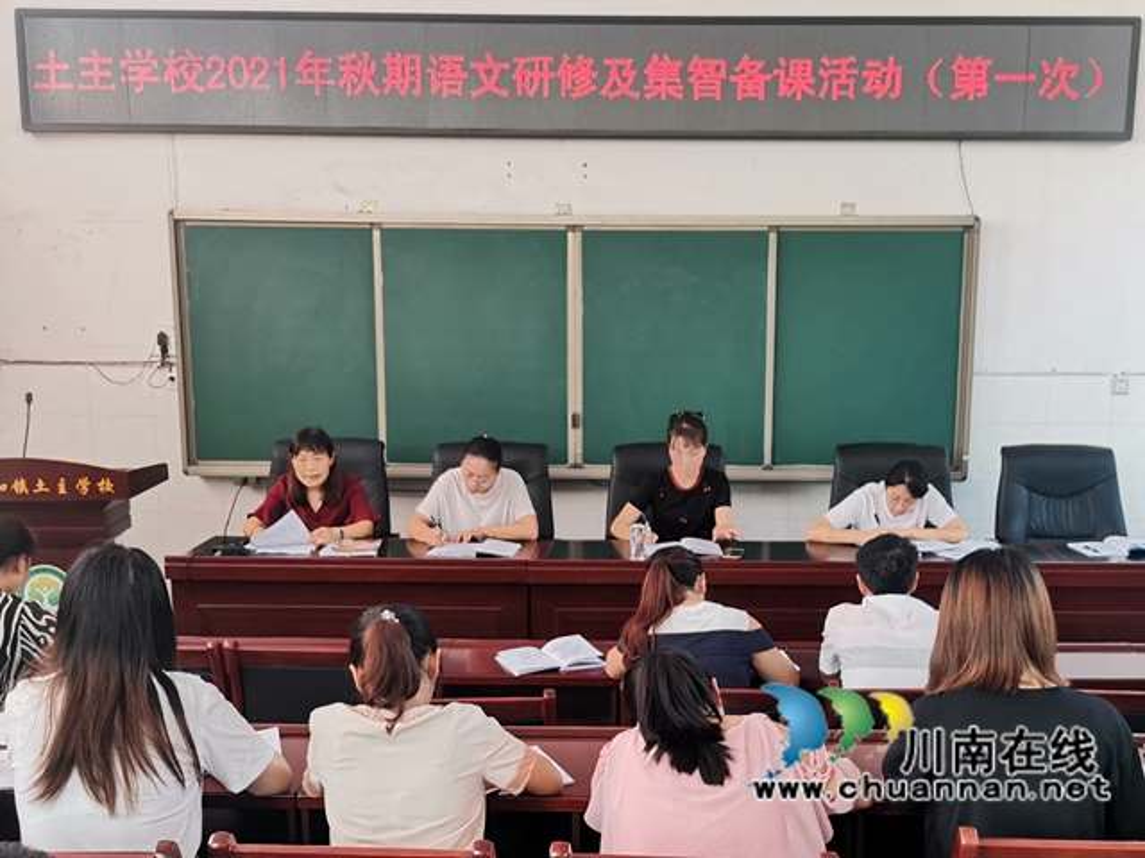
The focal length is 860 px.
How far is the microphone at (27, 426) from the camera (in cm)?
372.0
